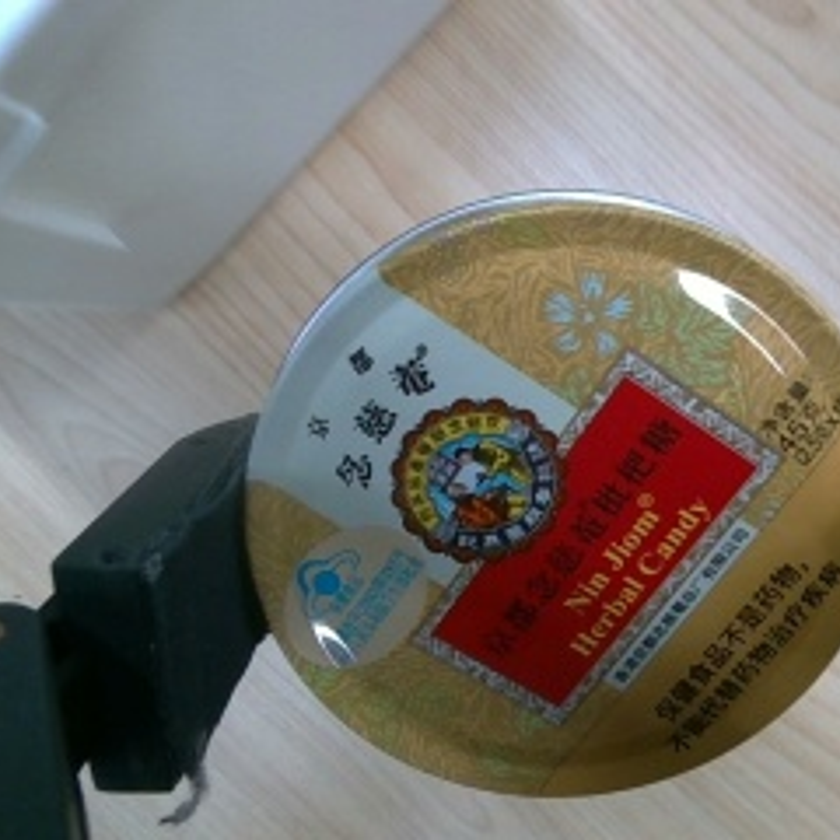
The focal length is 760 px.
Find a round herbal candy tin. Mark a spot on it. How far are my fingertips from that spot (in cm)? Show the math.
Where the fingertips would meet: pixel (548, 463), depth: about 11.2 cm
Round herbal candy tin: pixel (565, 516), depth: about 7.0 cm
Forward = object depth - fingertip depth = 7.0 - 11.2 = -4.2 cm
Right of the fingertips: about -0.2 cm
Down from the fingertips: about 0.2 cm
Distance = sqrt(forward^2 + right^2 + down^2) = sqrt((-4.2)^2 + (-0.2)^2 + 0.2^2) = 4.2 cm
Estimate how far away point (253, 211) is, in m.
0.203
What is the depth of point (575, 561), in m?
0.072
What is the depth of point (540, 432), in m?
0.068
